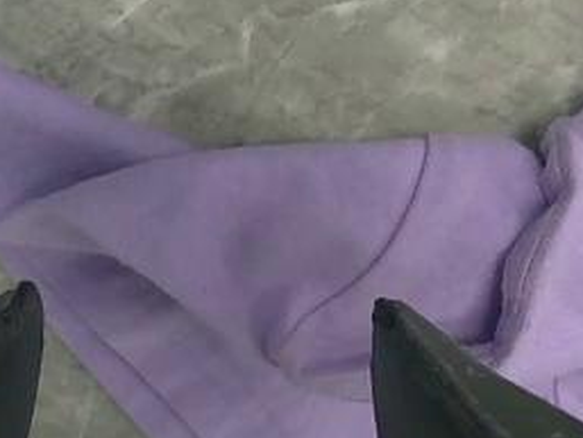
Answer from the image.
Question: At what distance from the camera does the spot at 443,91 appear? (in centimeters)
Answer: Around 25.9 cm.

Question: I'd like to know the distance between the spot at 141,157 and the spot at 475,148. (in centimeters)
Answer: Around 8.6 cm.

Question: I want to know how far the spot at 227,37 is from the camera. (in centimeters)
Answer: Around 23.4 cm.

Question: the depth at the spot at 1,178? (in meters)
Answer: Around 0.217 m.

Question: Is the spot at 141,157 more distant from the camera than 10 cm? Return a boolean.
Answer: True

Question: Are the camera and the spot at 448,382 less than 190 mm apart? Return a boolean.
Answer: True

